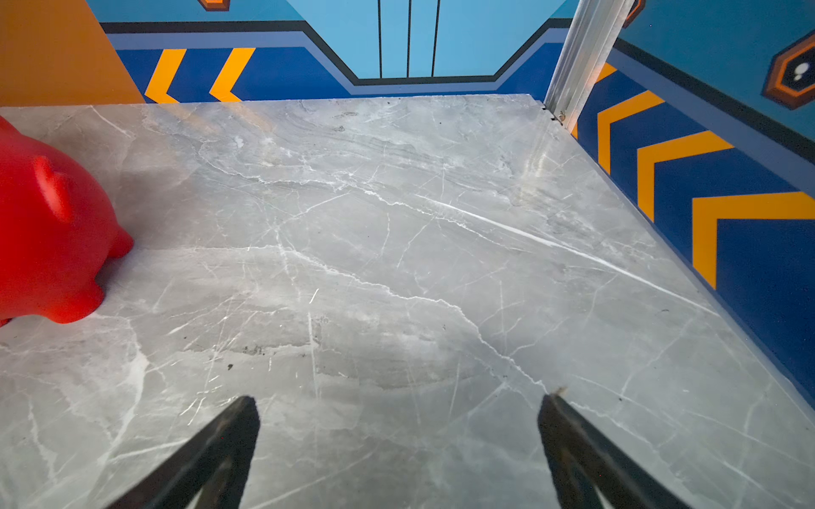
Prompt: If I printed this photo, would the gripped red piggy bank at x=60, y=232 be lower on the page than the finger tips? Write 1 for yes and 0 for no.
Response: 0

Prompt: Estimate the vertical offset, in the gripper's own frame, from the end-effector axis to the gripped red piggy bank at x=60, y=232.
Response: 2.4 cm up

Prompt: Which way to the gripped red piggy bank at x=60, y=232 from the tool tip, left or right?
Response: left

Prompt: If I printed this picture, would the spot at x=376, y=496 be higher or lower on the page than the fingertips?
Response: lower

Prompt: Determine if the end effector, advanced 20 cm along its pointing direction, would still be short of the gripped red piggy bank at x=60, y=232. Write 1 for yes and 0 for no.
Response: 0

